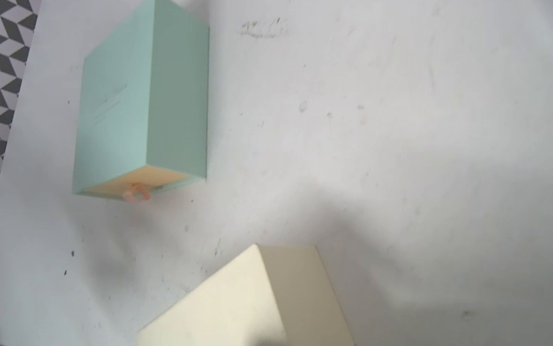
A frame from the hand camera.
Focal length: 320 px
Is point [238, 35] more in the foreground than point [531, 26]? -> no
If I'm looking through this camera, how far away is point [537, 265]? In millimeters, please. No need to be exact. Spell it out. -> eighty-five millimetres
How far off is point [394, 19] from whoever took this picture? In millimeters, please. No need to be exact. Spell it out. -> one hundred twenty-one millimetres
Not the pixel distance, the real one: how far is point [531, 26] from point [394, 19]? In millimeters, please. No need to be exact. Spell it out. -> forty-two millimetres
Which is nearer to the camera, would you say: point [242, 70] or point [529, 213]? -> point [529, 213]
